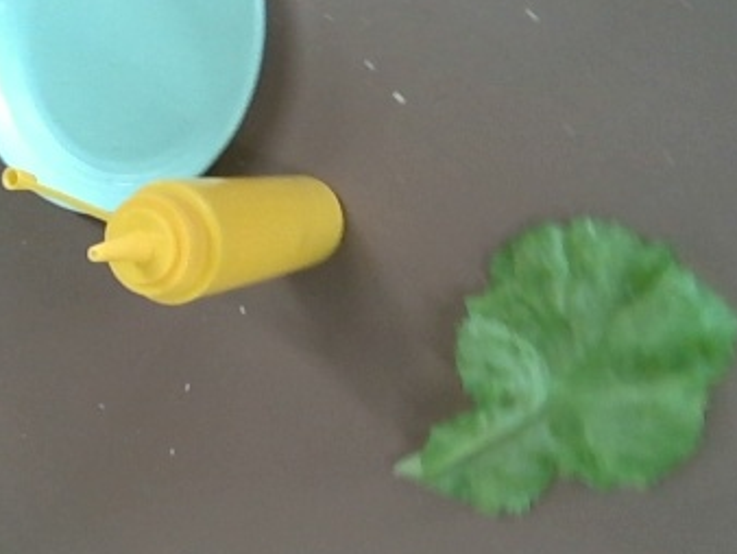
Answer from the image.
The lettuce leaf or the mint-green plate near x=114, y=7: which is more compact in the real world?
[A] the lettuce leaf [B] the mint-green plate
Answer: A
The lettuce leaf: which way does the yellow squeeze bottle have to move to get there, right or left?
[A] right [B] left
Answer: A
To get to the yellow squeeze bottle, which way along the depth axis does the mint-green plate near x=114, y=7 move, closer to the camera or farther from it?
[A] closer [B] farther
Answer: A
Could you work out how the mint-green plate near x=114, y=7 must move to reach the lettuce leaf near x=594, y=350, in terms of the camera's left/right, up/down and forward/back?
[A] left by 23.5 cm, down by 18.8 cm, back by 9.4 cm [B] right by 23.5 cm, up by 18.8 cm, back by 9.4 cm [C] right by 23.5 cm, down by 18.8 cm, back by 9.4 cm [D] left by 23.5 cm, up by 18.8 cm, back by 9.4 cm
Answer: C
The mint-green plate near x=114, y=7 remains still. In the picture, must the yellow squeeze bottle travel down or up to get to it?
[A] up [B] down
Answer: A
